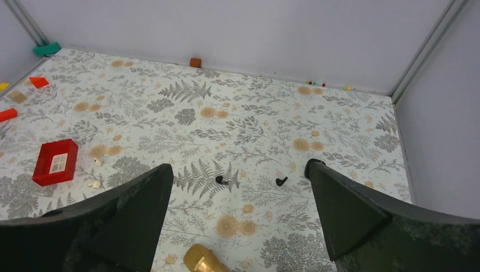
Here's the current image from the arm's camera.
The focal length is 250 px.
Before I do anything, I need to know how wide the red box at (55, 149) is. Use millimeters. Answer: The red box at (55, 149) has a width of 77 mm.
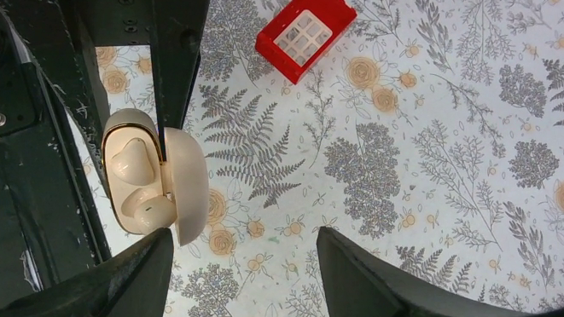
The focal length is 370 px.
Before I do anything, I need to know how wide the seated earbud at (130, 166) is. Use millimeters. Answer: The seated earbud at (130, 166) has a width of 14 mm.
